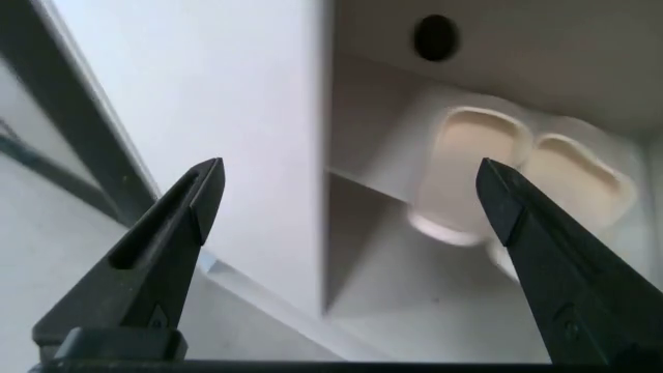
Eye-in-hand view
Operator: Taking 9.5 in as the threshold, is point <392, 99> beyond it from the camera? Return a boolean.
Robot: True
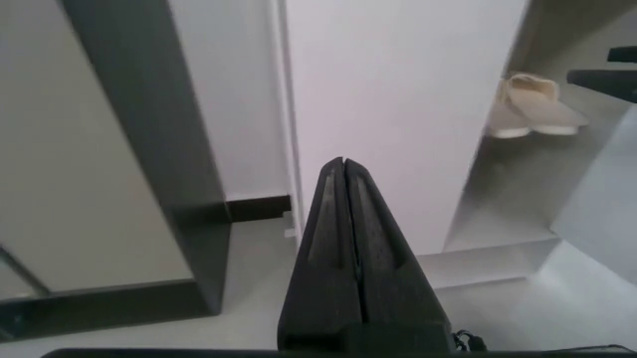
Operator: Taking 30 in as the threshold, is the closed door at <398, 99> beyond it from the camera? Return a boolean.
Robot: False
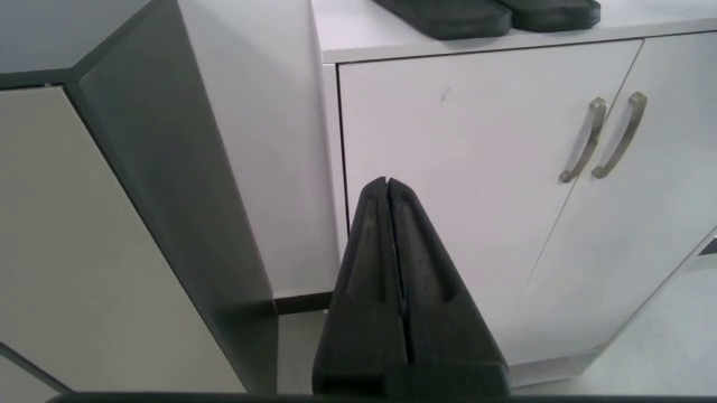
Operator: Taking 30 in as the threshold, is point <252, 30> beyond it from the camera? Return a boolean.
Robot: False
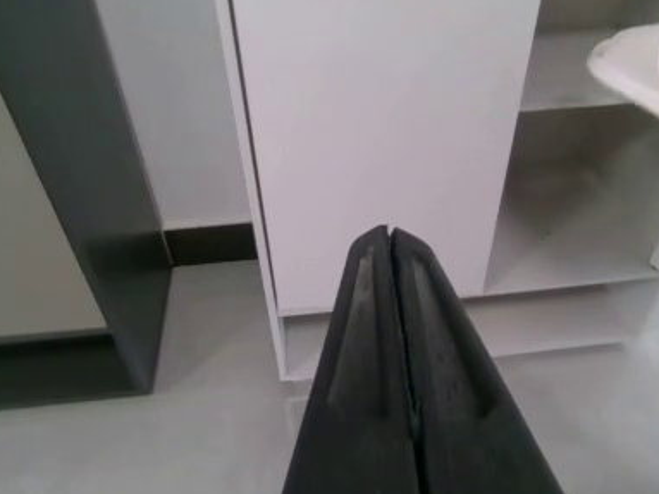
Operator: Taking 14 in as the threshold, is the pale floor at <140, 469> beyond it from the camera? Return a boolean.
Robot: True
